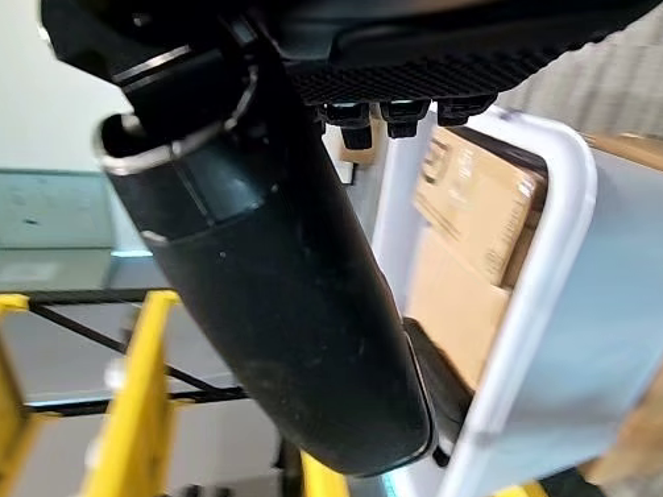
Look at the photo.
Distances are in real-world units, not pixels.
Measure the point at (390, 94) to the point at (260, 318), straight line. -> 56 millimetres
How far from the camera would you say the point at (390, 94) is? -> 89 millimetres
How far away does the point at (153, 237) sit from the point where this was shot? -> 64 millimetres
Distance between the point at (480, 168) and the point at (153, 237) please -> 489 millimetres
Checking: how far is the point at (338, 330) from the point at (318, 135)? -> 36 millimetres
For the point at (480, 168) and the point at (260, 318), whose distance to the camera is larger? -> the point at (480, 168)
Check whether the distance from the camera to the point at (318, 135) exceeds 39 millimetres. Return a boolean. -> true
